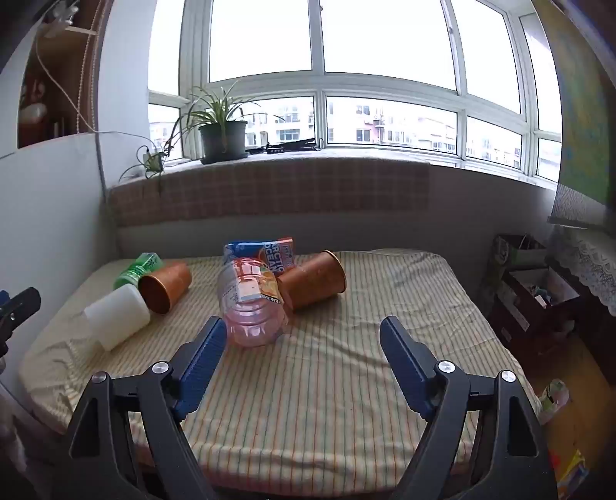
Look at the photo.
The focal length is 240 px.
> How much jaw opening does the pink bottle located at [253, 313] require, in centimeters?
Maybe 6.9 centimeters.
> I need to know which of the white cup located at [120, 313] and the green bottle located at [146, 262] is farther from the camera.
The green bottle is the more distant one.
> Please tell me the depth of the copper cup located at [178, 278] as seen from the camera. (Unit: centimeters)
Looks like 34.2 centimeters.
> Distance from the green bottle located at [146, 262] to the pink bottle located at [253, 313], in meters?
Somewhere around 0.264 meters.
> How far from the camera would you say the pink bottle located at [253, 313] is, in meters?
0.262 meters or so.
